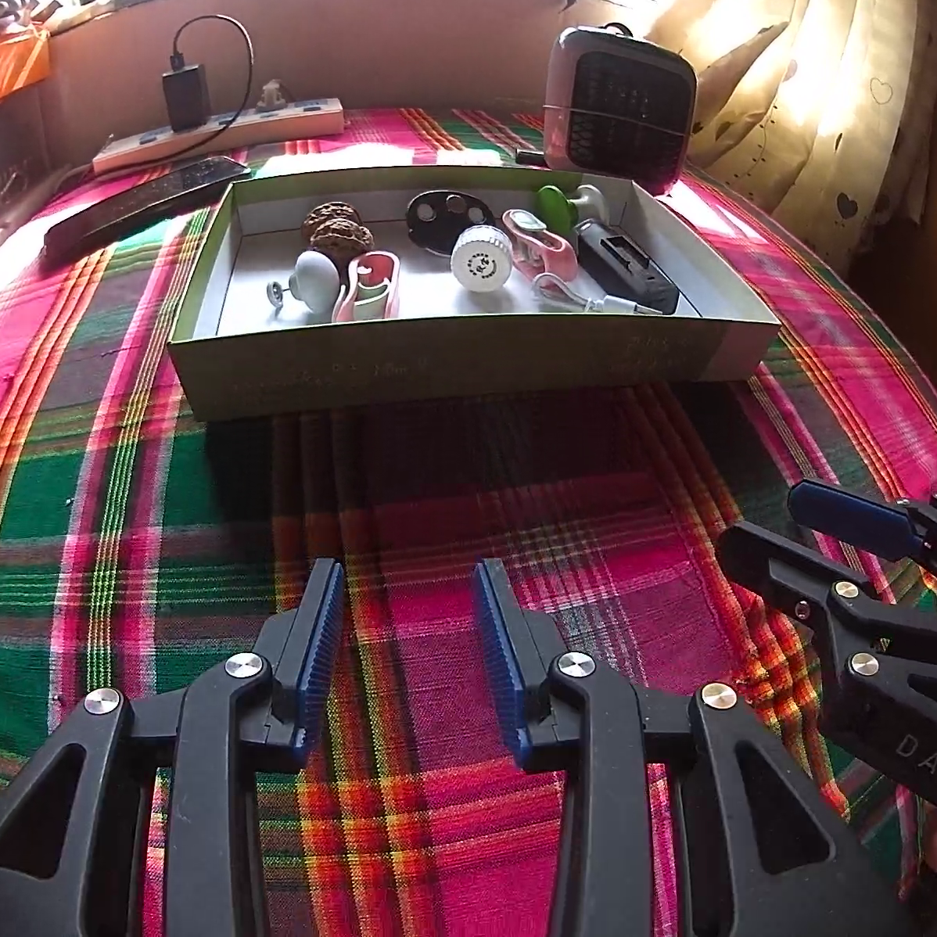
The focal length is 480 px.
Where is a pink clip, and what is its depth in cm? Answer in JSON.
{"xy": [369, 296], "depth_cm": 18.4}
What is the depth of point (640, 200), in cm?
23.7
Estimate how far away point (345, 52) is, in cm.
42.9
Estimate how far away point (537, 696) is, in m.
0.072
